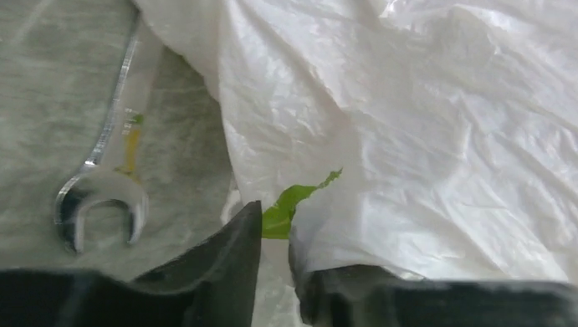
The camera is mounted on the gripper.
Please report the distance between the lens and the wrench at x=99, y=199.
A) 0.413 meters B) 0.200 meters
B)
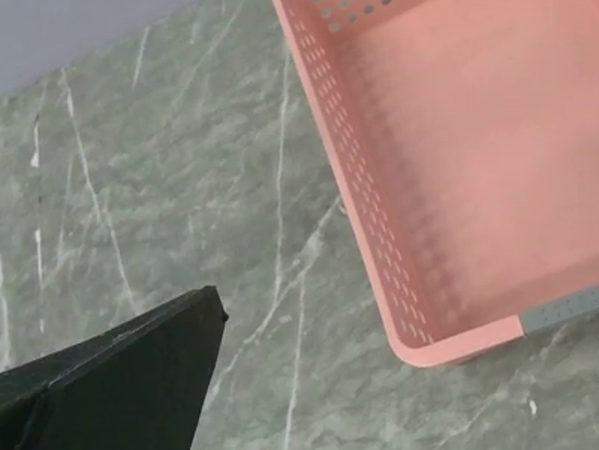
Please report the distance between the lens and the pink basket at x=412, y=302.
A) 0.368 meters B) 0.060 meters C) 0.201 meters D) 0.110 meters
A)
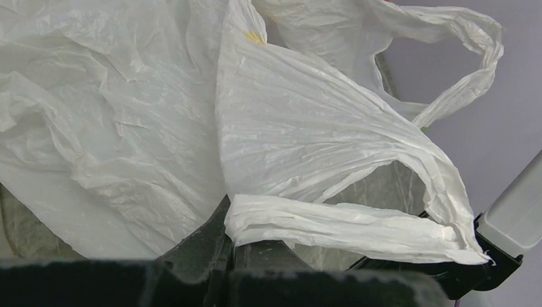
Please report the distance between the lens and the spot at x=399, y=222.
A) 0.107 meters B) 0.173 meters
A)
